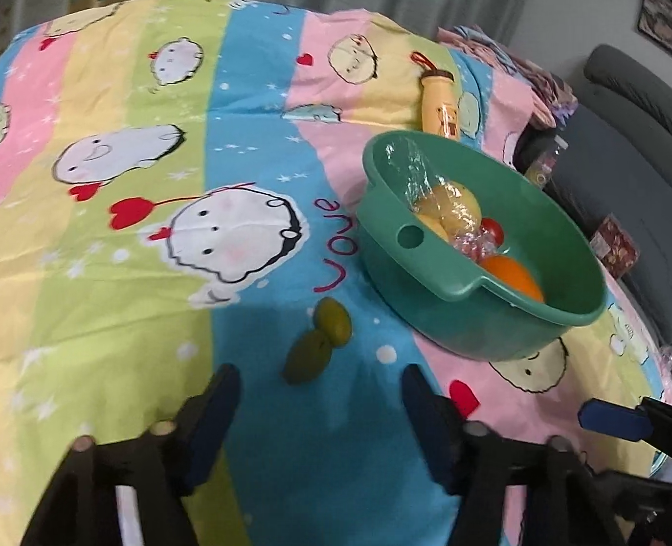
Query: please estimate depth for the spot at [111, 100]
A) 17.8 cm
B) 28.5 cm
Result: B
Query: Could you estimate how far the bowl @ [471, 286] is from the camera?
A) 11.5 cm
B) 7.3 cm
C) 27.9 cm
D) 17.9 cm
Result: A
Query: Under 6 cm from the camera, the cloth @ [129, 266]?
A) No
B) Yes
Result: A
